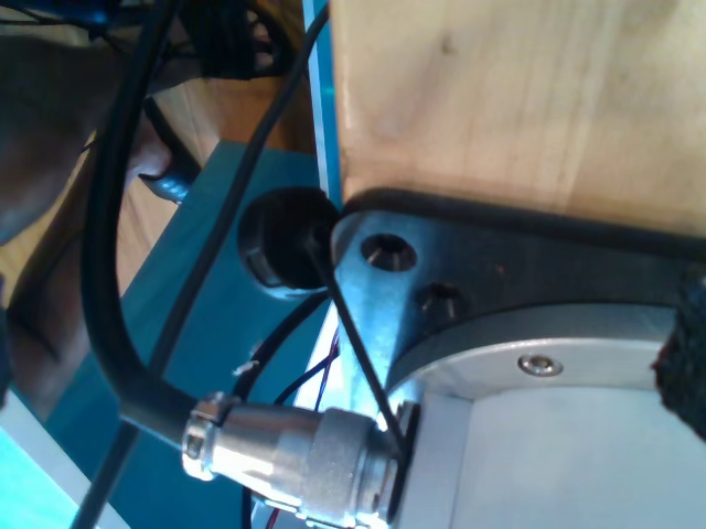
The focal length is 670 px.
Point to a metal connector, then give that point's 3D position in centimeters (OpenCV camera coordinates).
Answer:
(319, 457), at (-0.7, 4.2, 15.0)

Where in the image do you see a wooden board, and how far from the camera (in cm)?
[519, 98], 10.9 cm

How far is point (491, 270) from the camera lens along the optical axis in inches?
5.25

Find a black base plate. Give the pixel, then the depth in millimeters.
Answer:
(531, 266), 129 millimeters

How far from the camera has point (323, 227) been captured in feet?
0.49

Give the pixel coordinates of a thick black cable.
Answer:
[110, 274]

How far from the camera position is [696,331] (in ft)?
0.39

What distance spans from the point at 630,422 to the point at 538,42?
0.231ft

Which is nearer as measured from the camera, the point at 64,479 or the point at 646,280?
the point at 646,280

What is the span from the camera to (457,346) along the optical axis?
0.14 m

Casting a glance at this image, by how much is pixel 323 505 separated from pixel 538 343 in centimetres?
6.1

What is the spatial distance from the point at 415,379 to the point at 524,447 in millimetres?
30

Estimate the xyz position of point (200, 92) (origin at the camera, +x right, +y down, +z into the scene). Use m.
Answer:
(-0.265, -0.312, 1.190)

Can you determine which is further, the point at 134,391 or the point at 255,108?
the point at 255,108

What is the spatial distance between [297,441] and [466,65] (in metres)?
0.09

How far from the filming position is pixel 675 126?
0.345ft

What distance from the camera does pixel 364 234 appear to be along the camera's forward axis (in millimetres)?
136

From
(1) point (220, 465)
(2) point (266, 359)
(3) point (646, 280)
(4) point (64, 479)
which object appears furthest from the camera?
(4) point (64, 479)

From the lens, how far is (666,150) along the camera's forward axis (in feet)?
0.36

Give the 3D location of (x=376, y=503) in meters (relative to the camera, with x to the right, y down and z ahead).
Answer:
(0.006, 0.049, 0.142)

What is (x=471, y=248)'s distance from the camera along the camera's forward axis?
130 mm
